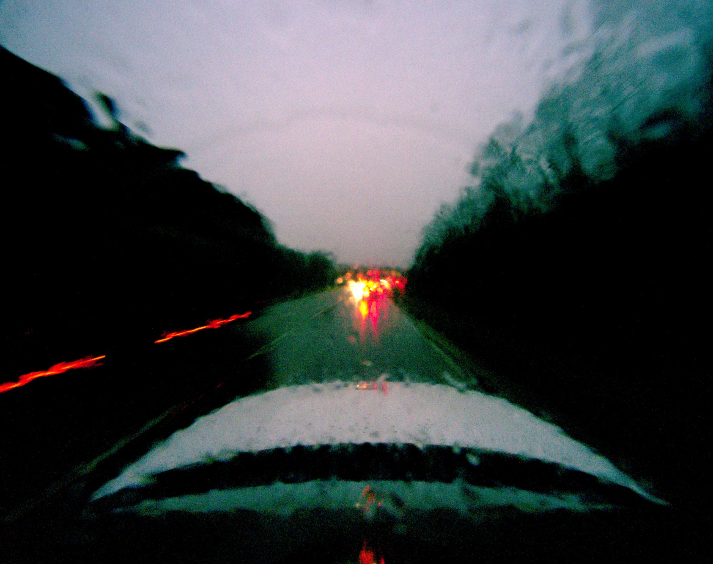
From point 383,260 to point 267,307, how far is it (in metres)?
26.6

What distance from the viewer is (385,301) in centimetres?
3428

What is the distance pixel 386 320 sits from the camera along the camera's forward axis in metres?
34.1

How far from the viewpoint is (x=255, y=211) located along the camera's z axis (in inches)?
301

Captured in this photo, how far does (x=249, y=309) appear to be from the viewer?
24.4ft

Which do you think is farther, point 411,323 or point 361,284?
point 361,284

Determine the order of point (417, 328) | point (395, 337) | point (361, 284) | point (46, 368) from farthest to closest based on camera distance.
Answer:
point (361, 284) > point (395, 337) > point (417, 328) > point (46, 368)

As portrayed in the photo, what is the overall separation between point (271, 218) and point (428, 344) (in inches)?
239

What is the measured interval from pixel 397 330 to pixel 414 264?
856 centimetres

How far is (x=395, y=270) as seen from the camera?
34079 mm

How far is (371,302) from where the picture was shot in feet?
86.0

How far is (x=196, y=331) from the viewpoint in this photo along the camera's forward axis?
16.5 ft

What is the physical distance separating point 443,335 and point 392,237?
2733 cm

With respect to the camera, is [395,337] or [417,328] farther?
[395,337]

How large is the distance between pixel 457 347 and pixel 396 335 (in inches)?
1100

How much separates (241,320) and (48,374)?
170 inches

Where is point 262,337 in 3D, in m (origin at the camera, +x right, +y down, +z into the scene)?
(-2.63, 1.50, 7.08)

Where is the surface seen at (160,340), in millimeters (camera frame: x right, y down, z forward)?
(-3122, 921, 4138)

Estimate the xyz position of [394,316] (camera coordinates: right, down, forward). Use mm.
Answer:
(4270, 4552, 34010)

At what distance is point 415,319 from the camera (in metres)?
10.8

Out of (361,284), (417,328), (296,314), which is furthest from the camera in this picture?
(361,284)

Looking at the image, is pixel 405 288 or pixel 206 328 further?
pixel 405 288

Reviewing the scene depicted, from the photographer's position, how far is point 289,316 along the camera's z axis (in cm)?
1170
